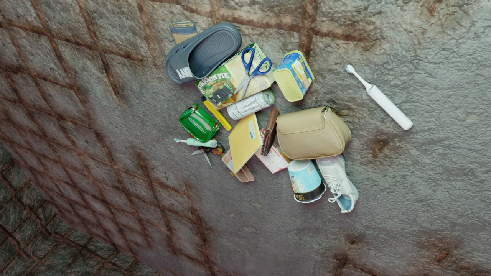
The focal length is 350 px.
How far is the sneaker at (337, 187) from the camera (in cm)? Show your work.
Edges: (331, 156), (348, 212)
True span across the view ≈ 18.0 cm
Apparent span = √((348 − 331)² + (212 − 156)²) = 59 px
Depth = focal length × true span / apparent span = 350 × 18.0 / 59 = 106.8 cm
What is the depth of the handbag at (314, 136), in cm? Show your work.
Edges: (276, 133), (351, 133)
True span across the view ≈ 20.9 cm
Apparent span = 351 − 276 = 75 px
Depth = focal length × true span / apparent span = 350 × 20.9 / 75 = 97.5 cm
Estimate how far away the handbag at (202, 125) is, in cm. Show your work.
Edges: (184, 111), (212, 137)
True span across the view ≈ 13.2 cm
Apparent span = √((212 − 184)² + (137 − 111)²) = 38 px
Depth = focal length × true span / apparent span = 350 × 13.2 / 38 = 121.6 cm
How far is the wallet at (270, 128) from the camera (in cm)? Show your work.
Edges: (275, 107), (266, 156)
True span across the view ≈ 14.8 cm
Apparent span = √((275 − 266)² + (156 − 107)²) = 50 px
Depth = focal length × true span / apparent span = 350 × 14.8 / 50 = 103.6 cm
